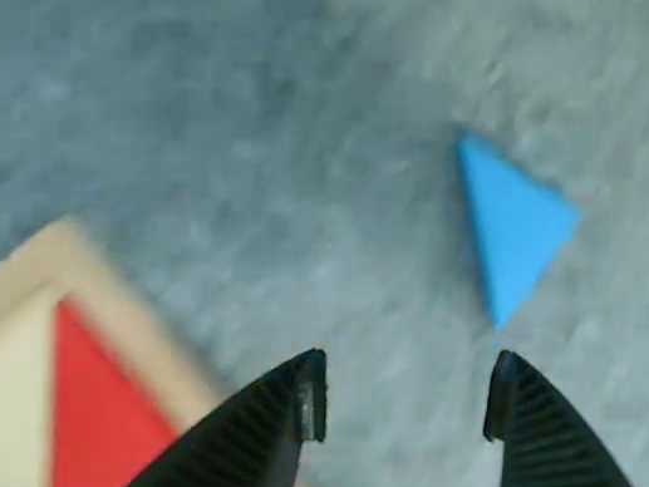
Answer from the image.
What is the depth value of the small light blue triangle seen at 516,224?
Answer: The small light blue triangle seen at 516,224 appears at a camera distance of 13.6 cm.
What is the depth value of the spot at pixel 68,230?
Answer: The spot at pixel 68,230 appears at a camera distance of 13.9 cm.
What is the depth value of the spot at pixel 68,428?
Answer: The spot at pixel 68,428 appears at a camera distance of 14.6 cm.
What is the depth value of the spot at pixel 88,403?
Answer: The spot at pixel 88,403 appears at a camera distance of 14.5 cm.
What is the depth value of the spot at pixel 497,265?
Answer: The spot at pixel 497,265 appears at a camera distance of 13.7 cm.
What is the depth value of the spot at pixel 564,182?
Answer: The spot at pixel 564,182 appears at a camera distance of 14.1 cm.
